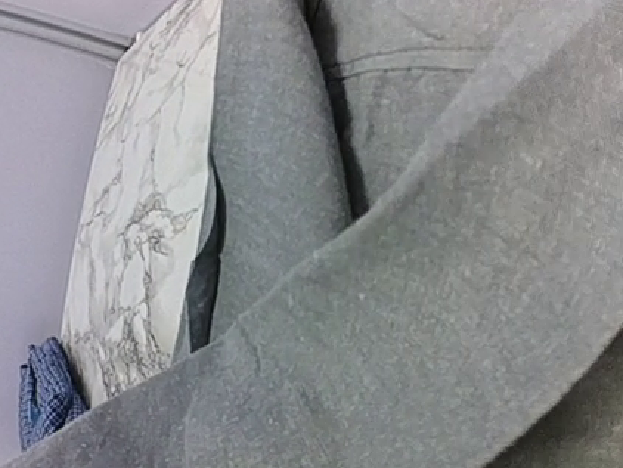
### Which is closer to where the photo was taken from, the spot at (436, 16) or the spot at (109, 284)?
Weighing the spot at (436, 16) against the spot at (109, 284) for camera distance, the nearer is the spot at (436, 16).

### Give me the depth of the spot at (329, 158). (in centimeters)
The distance from the camera to the spot at (329, 158) is 15.0 cm.

### Is it the case that the spot at (8, 355) is closer to the camera than the spot at (239, 18)?
No.

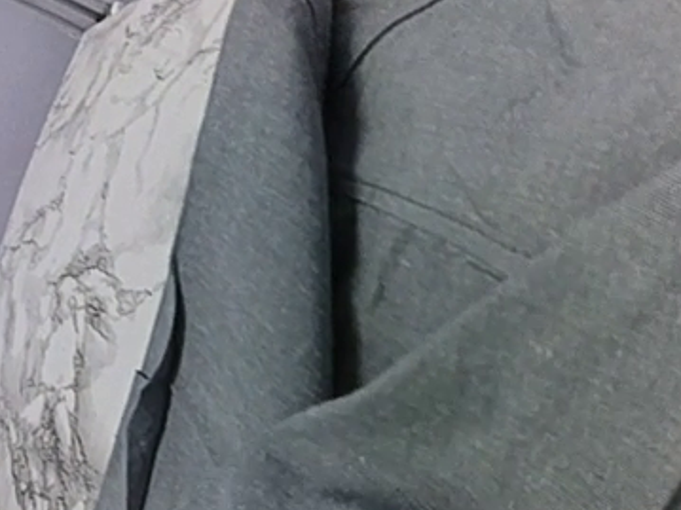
### Which is closer to where the photo was taken from, the spot at (630, 368) or the spot at (192, 311)?
Weighing the spot at (630, 368) against the spot at (192, 311) for camera distance, the nearer is the spot at (630, 368).

### Give me the depth of the spot at (422, 342). (in centimeters)
The distance from the camera to the spot at (422, 342) is 13.7 cm.

### Is it the case that the spot at (410, 213) is closer to the camera than the spot at (564, 374)?
No.

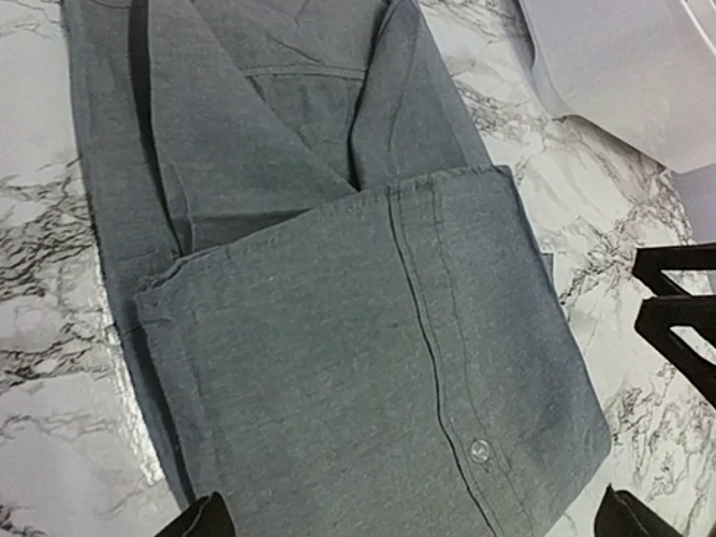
### Give me the depth of the spot at (364, 270). (in centimeters)
The distance from the camera to the spot at (364, 270) is 22.4 cm.

### Is it the case that the spot at (449, 531) is closer to the camera than the spot at (630, 458)?
Yes.

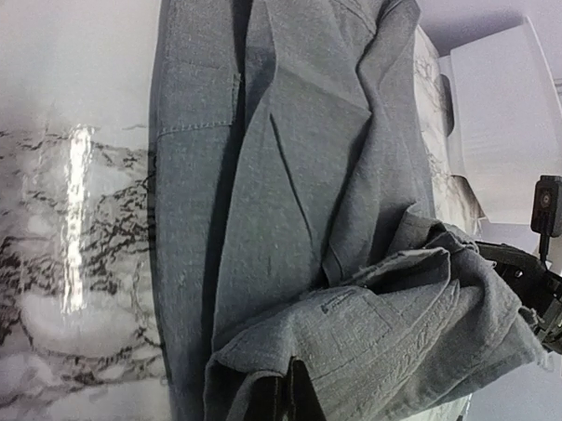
### Give me the depth of the spot at (100, 121). (in centimeters)
The distance from the camera to the spot at (100, 121) is 9.0 cm.

### Is it the case that the spot at (187, 279) is closer to the camera than the spot at (353, 26)?
Yes.

